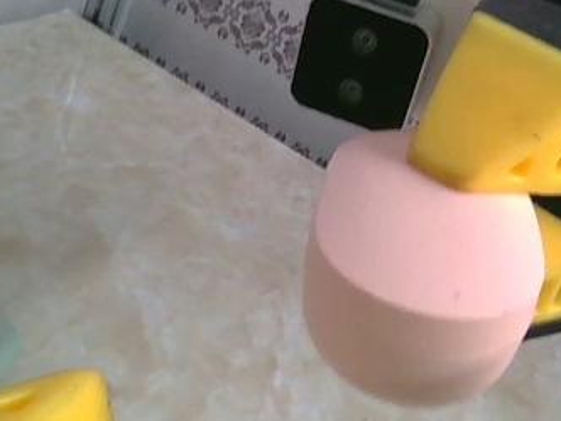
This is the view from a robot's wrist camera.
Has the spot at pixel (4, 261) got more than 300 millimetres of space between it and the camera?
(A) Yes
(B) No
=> A
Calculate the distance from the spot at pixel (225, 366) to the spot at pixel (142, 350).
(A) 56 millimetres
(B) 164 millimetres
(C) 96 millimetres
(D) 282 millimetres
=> A
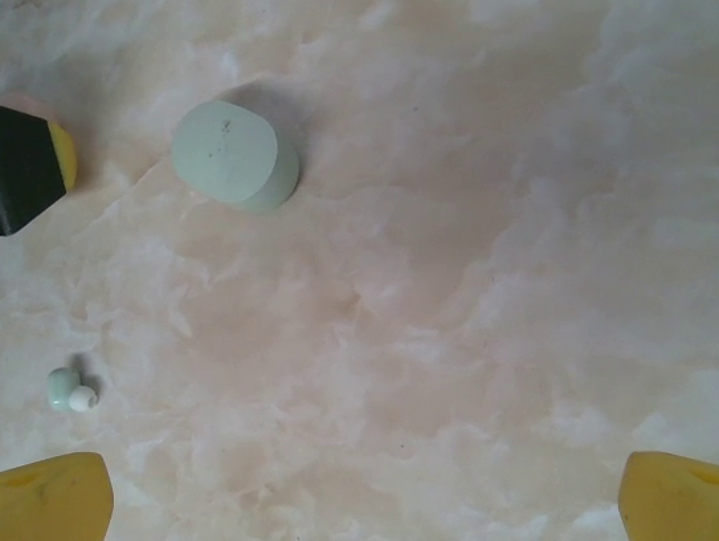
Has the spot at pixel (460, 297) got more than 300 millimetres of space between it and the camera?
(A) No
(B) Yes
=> A
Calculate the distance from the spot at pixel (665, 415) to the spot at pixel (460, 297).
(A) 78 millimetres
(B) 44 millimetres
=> A
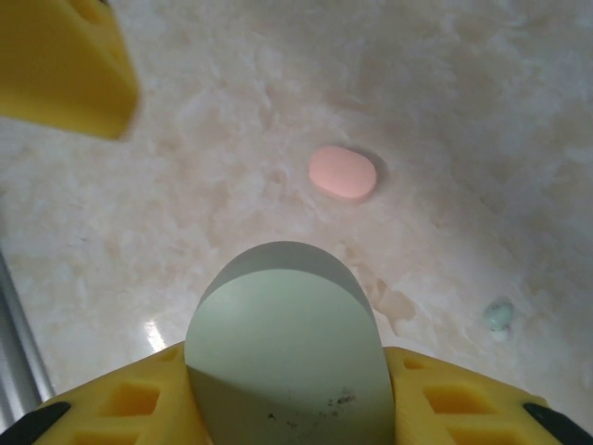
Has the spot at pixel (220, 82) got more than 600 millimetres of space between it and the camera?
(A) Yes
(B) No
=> B
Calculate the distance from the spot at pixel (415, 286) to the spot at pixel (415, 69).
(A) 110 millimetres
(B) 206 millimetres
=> B
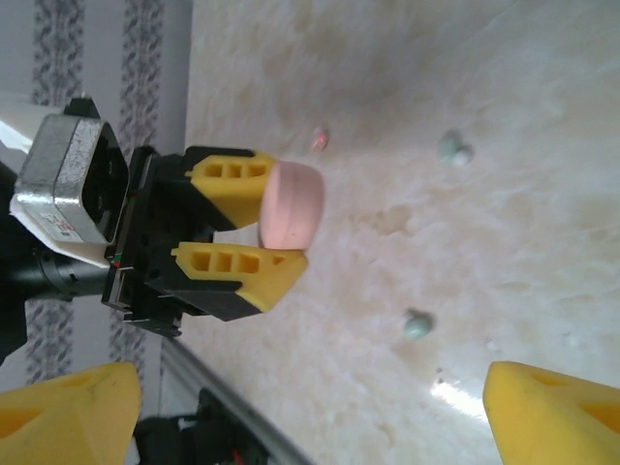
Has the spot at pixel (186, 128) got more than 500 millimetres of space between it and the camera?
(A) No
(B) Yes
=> B
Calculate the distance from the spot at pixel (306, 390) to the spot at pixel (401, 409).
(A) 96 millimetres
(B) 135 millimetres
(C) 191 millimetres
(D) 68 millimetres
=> B
